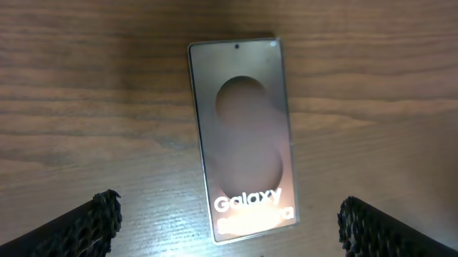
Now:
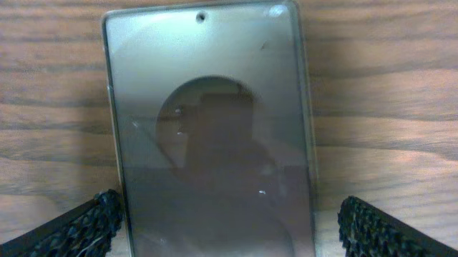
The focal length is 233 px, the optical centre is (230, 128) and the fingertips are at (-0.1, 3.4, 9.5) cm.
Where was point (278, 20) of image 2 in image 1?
[274, 48]
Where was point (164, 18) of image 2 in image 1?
[218, 47]
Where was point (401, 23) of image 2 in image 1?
[332, 49]
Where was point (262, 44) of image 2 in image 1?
[266, 60]
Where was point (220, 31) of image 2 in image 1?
[246, 53]
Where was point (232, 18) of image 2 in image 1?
[252, 47]
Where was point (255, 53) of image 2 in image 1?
[263, 64]
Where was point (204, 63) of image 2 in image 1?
[238, 69]
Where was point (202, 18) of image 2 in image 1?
[237, 47]
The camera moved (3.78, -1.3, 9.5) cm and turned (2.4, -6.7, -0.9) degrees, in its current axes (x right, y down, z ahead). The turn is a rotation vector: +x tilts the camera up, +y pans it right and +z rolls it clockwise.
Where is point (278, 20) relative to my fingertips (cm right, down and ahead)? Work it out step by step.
Match in image 1: (274, 48)
Lens distortion: small
Corrected for the turn = (274, 48) rotated by (-2.4, 6.7, 0.9) degrees = (303, 57)
Shift in y = 57 - 20 = 37 px
Pixels from centre = 57 - 128 = -71 px
Depth = (focal length * move down - pixels from centre * move ahead) / shift = (233 * (-1.3) - (-71) * 9.5) / 37 = (-302.9 - (-674.5)) / 37 = 371.6 / 37 = 10.0 cm
Right of the camera = (x - centre x) * depth / focal length = (278 - 230) * 10.0 / 233 = 2.1 cm
Down from the camera = (y - centre y) * depth / focal length = (20 - 128) * 10.0 / 233 = -4.6 cm
Offset = (right, down, depth) - fingertips = (2.1, -4.6, 10.0) - (-0.1, 3.4, 9.5) = (2.2, -8.0, 0.5) cm
If I closed now, would that point be between the fingertips? no
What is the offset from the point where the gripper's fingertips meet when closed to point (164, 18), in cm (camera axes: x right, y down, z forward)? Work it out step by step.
Match in image 1: (218, 47)
Lens distortion: small
Corrected for the turn = (218, 47) rotated by (-2.4, 6.7, 0.9) degrees = (246, 58)
Shift in x = 246 - 164 = 82 px
Pixels from centre = 246 - 230 = 16 px
Depth = (focal length * move right - pixels from centre * move ahead) / shift = (233 * 3.78 - 16 * 9.5) / 82 = (880.74 - 152) / 82 = 728.74 / 82 = 8.9 cm
Right of the camera = (x - centre x) * depth / focal length = (164 - 230) * 8.9 / 233 = -2.5 cm
Down from the camera = (y - centre y) * depth / focal length = (18 - 128) * 8.9 / 233 = -4.2 cm
Offset = (right, down, depth) - fingertips = (-2.5, -4.2, 8.9) - (-0.1, 3.4, 9.5) = (-2.4, -7.6, -0.6) cm
If I closed now, would that point be between the fingertips? no
